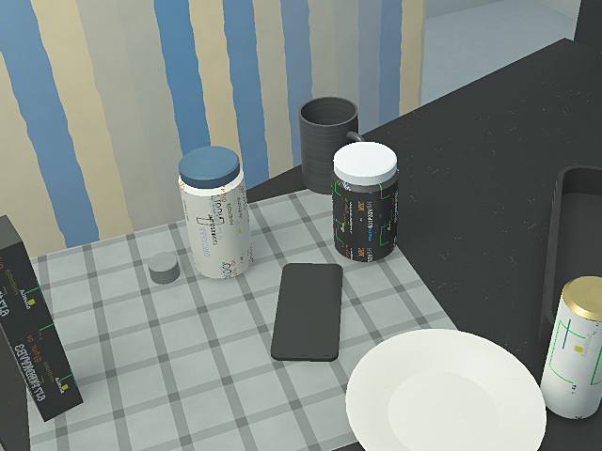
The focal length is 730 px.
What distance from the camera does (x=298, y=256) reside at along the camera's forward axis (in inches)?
33.60

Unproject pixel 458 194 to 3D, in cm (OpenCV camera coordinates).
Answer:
(20.3, -3.9, 93.3)

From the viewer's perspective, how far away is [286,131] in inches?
57.04

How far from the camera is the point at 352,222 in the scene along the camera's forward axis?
801mm

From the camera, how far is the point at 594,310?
57.8cm

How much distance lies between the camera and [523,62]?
3.984ft

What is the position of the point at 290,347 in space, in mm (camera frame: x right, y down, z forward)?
(-11, 122, 733)

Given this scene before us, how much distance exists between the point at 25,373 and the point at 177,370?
0.145 m

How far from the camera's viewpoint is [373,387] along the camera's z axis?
2.238ft

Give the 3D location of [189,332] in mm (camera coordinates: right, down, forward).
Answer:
(-117, 112, 768)

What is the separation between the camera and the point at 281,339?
0.741 m

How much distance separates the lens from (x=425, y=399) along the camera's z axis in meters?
0.677

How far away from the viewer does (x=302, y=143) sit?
0.925m

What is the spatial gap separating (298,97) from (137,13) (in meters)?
0.393

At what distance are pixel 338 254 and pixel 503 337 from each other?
0.215m

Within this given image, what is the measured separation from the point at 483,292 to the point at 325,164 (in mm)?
259
